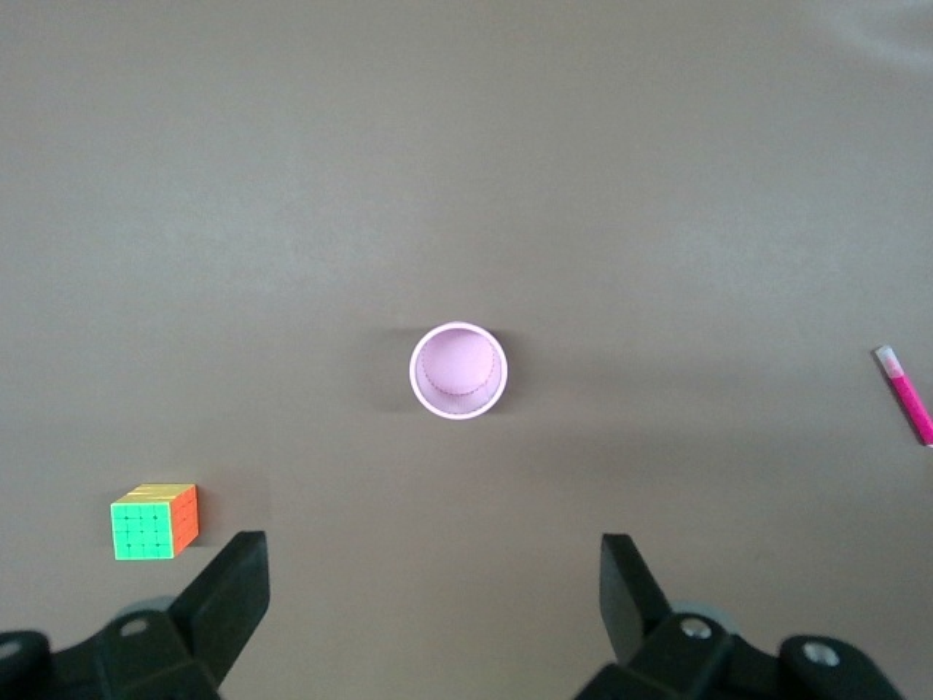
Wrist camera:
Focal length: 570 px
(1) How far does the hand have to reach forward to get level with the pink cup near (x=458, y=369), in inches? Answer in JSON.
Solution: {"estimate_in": 17.6}
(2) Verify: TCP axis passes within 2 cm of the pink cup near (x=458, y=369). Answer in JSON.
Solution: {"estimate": true}
